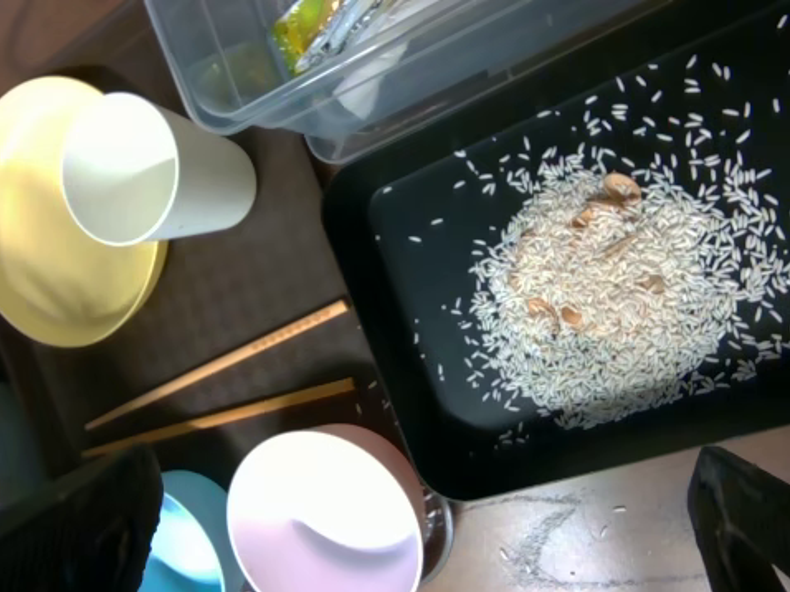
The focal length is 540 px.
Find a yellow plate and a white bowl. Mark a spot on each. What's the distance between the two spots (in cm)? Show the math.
Yellow plate: at (68, 286), depth ~ 39.1 cm
White bowl: at (326, 493), depth ~ 33.9 cm
Difference in the image plane ~ 23.9 cm
Depth difference = 39.1 - 33.9 = 5.2 cm
Total distance = sqrt(difference in the image plane**2 + depth difference**2) = sqrt(23.9**2 + 5.2**2) = 24.5 cm
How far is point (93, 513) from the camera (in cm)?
7.7
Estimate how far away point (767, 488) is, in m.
0.076
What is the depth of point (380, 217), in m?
0.315
